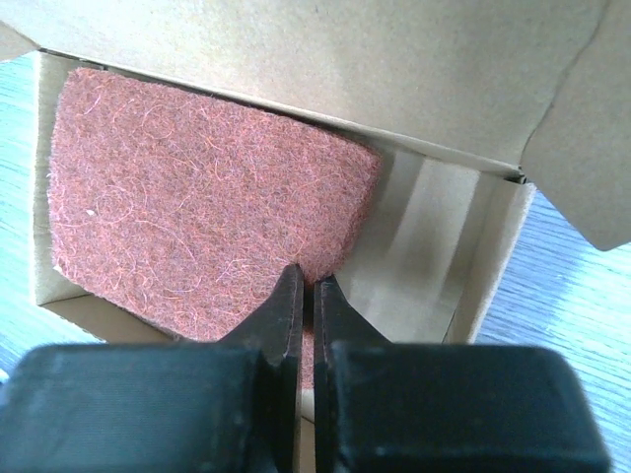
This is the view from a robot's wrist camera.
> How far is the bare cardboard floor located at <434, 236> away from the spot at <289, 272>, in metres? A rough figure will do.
0.05 metres
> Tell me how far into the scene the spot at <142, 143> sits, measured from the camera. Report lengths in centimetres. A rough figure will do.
15 centimetres
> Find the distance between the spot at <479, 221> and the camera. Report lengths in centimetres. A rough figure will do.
13 centimetres
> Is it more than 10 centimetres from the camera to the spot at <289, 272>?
yes
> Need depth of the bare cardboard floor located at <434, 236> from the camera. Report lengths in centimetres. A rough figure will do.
14 centimetres
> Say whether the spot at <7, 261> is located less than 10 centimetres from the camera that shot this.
no
